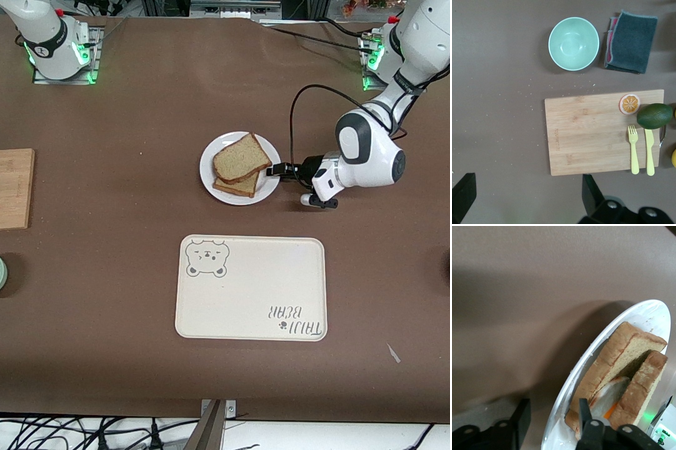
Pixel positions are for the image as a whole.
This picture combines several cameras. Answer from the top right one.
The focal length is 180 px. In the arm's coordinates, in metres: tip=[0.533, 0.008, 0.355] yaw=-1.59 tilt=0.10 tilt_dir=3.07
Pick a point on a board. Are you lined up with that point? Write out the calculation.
Board: at (597, 133)
Spot straight below the gripper: (538, 107)
Gap right in the picture: about 0.168 m
Gap up in the picture: about -0.075 m
Picture right, in the arm's axes = (cos(yaw), sin(yaw)) = (cos(-1.59), sin(-1.59)) = (-0.019, -1.000)
Picture up, in the arm's axes = (-sin(yaw), cos(yaw)) = (1.000, -0.019)
Move = gap right * picture right + gap up * picture up = 0.168 * (-0.019, -1.000) + (-0.075) * (1.000, -0.019) = (-0.078, -0.167) m
New position = tip + move = (0.533, 0.008) + (-0.078, -0.167) = (0.455, -0.159) m
Distance to move = sqrt((-0.078)^2 + (-0.167)^2) = 0.184 m
Lined up (within 0.02 m)? 0.184 >= 0.02, so no
